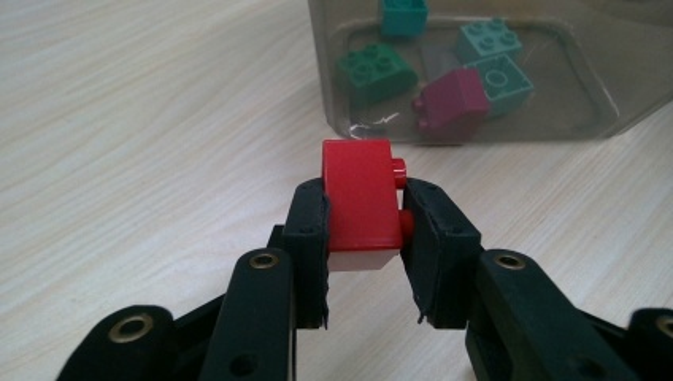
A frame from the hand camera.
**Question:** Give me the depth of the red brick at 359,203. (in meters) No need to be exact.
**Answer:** 0.10 meters

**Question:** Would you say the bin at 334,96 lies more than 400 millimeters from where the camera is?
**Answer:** no

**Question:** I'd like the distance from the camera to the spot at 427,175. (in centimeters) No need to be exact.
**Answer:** 21 centimeters

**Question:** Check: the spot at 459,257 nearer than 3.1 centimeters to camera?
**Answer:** no

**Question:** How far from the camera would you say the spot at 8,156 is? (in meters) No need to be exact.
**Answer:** 0.22 meters

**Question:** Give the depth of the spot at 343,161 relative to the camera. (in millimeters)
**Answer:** 110 millimeters

